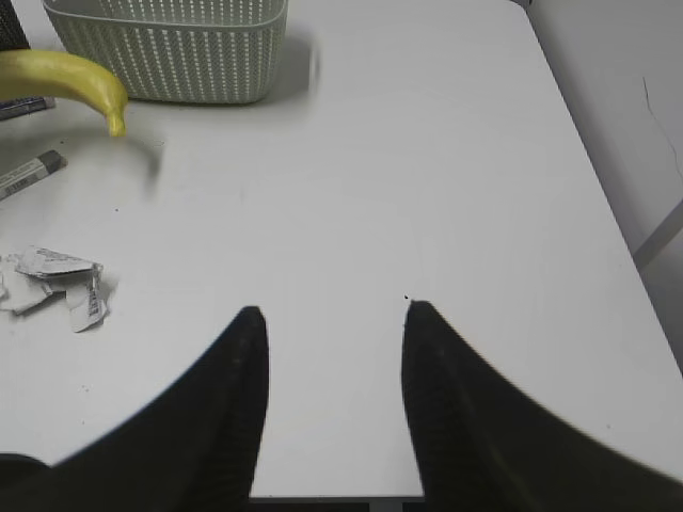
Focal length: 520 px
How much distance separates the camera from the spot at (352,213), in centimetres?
roughly 44.1 cm
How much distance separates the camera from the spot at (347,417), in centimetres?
roughly 33.8 cm
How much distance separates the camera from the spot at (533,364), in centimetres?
roughly 37.0 cm
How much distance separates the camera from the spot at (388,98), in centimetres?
roughly 53.9 cm
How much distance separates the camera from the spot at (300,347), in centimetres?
roughly 36.4 cm
